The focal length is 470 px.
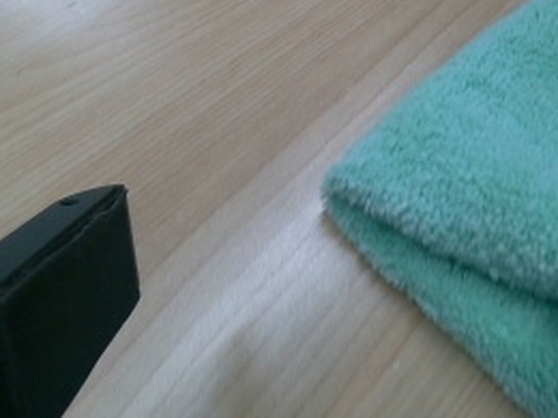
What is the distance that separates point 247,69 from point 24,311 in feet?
0.479

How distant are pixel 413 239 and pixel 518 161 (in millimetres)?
40

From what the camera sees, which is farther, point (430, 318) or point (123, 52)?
point (123, 52)

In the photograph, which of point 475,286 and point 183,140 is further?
point 183,140

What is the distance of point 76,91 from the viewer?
0.193 m

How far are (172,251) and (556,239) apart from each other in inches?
4.59

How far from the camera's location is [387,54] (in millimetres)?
188

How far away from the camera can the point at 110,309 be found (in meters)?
0.084

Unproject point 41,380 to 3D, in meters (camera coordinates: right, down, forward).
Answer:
(-0.033, 0.024, 0.068)

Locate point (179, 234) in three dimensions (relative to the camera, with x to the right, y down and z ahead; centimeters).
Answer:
(-3.3, 0.9, 16.2)

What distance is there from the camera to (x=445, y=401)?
0.430 ft

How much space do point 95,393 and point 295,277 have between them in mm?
68

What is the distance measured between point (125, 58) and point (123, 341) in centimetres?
11.6

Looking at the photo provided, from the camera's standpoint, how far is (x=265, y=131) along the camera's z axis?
177mm

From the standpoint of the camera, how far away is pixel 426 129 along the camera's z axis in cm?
14.4

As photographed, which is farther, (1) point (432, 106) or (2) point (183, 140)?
(2) point (183, 140)

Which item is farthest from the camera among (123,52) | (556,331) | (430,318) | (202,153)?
(123,52)

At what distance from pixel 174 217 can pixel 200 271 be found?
22mm

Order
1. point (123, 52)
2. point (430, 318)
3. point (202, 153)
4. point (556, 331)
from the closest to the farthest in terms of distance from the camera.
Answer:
point (556, 331) → point (430, 318) → point (202, 153) → point (123, 52)

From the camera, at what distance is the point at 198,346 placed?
145 millimetres

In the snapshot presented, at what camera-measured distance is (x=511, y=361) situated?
0.124m

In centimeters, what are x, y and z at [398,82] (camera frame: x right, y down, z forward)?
(4.8, -5.0, 18.2)

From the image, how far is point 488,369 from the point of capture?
0.432 feet
